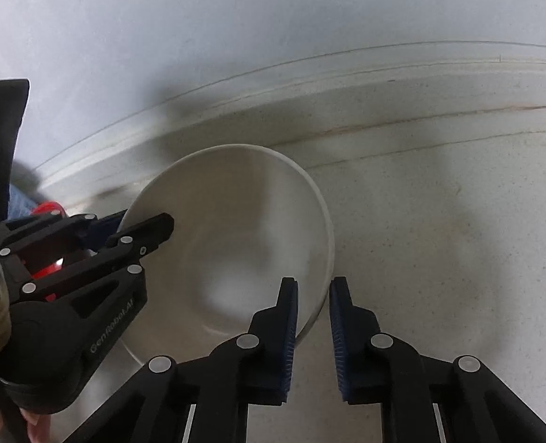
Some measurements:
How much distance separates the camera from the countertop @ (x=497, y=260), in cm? roughly 13.9 cm
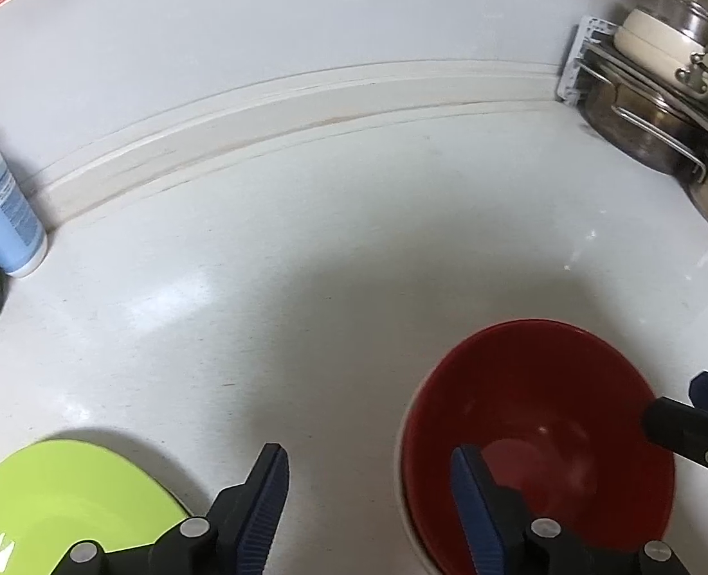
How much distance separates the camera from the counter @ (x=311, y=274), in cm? roughly 28.2 cm
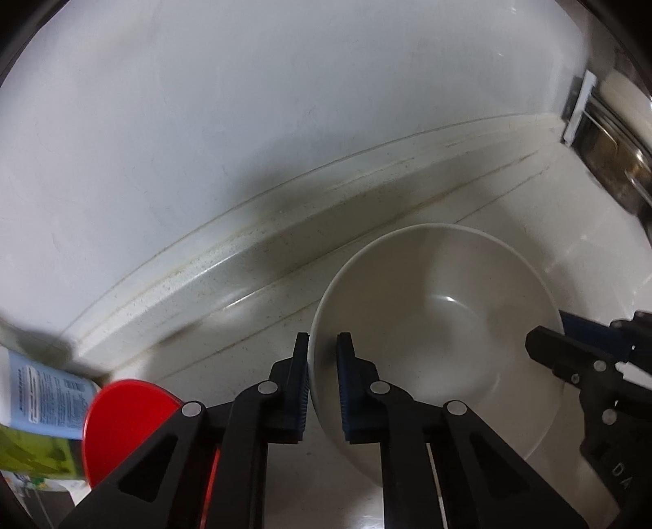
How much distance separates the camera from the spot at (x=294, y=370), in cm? roughly 9.2 cm
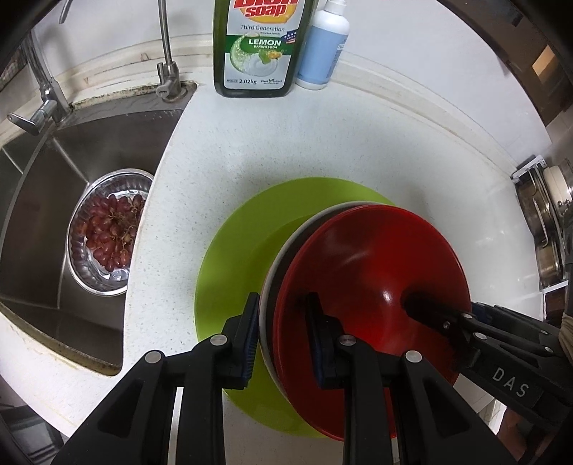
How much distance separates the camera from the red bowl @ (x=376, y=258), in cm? roughly 13.6 cm
